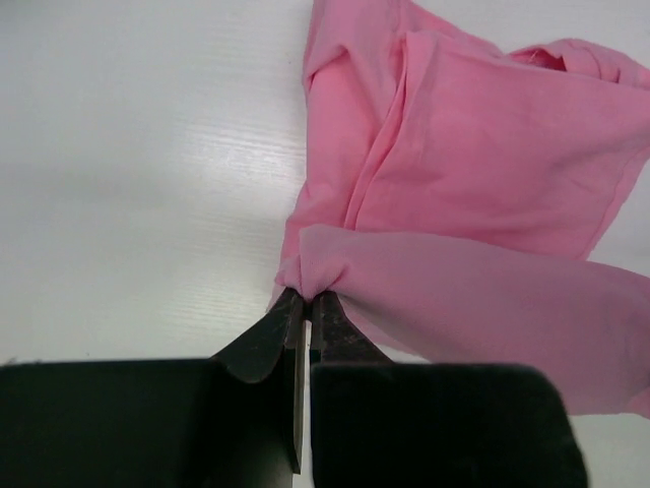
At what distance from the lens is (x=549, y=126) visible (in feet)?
0.875

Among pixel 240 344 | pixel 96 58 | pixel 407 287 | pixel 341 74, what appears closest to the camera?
pixel 240 344

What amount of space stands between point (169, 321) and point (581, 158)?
32.4cm

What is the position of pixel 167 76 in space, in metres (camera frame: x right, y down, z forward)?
(-0.117, -0.126, 0.286)

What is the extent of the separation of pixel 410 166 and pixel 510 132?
0.238ft

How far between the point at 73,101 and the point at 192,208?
4.68 inches

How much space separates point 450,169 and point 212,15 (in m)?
0.199

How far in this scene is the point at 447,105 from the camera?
10.57 inches

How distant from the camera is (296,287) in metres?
0.134

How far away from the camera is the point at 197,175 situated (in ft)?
0.965

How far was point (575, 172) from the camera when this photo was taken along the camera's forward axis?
275 mm

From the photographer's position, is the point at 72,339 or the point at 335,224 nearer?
the point at 335,224

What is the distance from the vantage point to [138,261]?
1.001 ft

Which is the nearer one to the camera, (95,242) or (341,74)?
(341,74)

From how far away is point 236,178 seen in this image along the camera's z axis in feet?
0.960

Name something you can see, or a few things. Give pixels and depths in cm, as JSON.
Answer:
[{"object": "pink t-shirt", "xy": [488, 183], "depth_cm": 26.9}]

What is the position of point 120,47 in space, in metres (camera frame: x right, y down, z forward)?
(-0.151, -0.147, 0.286)

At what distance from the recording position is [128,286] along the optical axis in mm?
308
